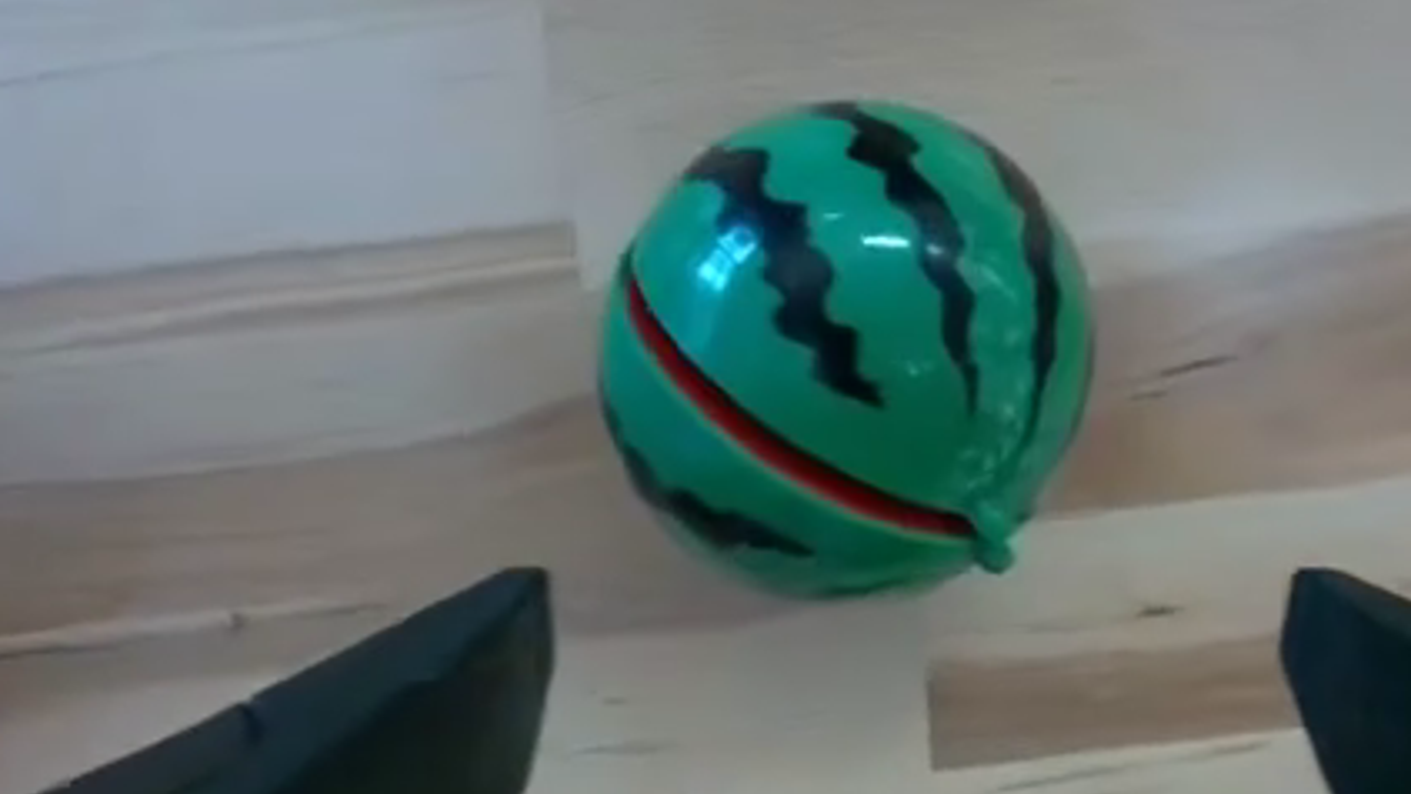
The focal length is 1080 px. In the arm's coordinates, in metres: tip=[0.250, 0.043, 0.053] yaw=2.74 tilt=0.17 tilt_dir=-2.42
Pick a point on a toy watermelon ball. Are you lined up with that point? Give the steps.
Toy watermelon ball: pixel (848, 355)
Going straight down, the gripper lands at: (919, 564)
Gap right in the image: about -0.009 m
Gap up in the image: about 0.026 m
Image right, in the arm's axes = (cos(yaw), sin(yaw)) = (cos(2.74), sin(2.74)) = (-0.920, 0.391)
Image up, in the arm's axes = (-sin(yaw), cos(yaw)) = (-0.391, -0.920)
Move = gap right * image right + gap up * image up = -0.009 * (-0.920, 0.391) + 0.026 * (-0.391, -0.920) = (-0.002, -0.027) m
Goal = tip + move = (0.250, 0.043) + (-0.002, -0.027) = (0.248, 0.016) m
Length of the move = sqrt((-0.002)^2 + (-0.027)^2) = 0.027 m
Lined up (within 0.02 m)? 0.027 >= 0.02, so no
